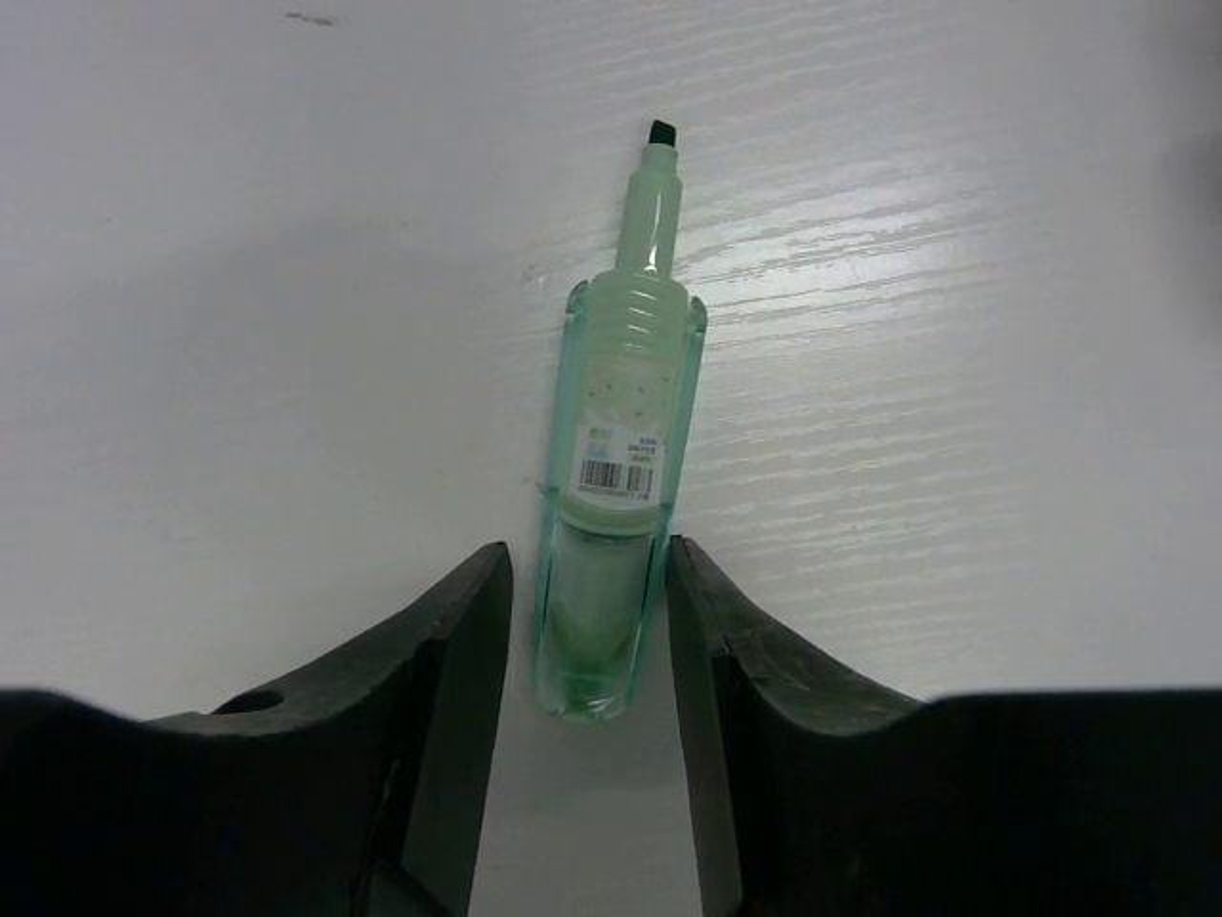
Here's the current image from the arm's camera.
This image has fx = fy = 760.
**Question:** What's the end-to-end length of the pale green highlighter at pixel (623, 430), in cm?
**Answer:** 11.4 centimetres

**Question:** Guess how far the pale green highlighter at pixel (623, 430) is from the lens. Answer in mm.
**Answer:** 141 millimetres

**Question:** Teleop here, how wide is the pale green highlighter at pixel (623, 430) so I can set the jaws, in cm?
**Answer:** 2.6 centimetres

